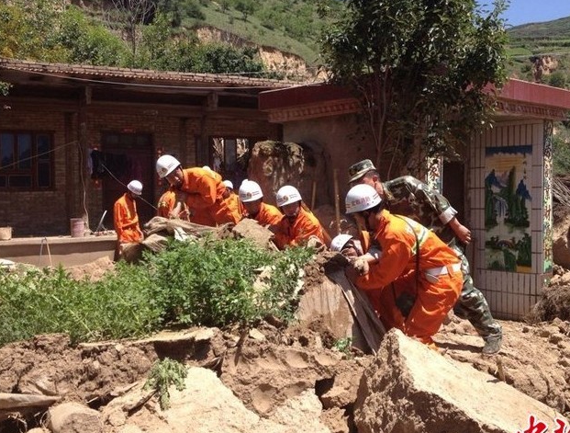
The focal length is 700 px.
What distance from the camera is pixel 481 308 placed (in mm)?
5714

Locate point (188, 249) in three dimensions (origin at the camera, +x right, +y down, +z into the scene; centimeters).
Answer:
(-63, 22, 460)

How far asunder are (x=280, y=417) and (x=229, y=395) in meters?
0.34

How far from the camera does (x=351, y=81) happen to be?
7575mm

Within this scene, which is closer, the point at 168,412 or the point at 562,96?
the point at 168,412

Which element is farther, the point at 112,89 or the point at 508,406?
the point at 112,89

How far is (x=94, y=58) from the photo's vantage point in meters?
23.2

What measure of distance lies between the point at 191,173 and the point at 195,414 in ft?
12.9

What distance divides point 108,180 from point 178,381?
11.2m

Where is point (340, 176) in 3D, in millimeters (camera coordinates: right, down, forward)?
(644, -472, 8214)

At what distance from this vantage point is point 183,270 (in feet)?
14.5

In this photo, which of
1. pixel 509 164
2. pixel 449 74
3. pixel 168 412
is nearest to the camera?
pixel 168 412

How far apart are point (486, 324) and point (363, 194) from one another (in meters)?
1.81

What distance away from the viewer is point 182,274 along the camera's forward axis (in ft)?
14.5

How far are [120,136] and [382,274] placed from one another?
11.0 metres

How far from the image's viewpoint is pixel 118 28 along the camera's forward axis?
34.8 m

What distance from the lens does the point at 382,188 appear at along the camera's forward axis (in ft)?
19.1

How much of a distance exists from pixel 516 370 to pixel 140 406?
8.84 ft

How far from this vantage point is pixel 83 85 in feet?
42.8

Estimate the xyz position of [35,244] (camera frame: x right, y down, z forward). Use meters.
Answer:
(-3.88, 0.43, 11.01)

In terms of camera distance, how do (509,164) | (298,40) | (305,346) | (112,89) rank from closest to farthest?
(305,346), (509,164), (112,89), (298,40)

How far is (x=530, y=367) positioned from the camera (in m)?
5.23

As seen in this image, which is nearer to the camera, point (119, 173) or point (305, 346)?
point (305, 346)
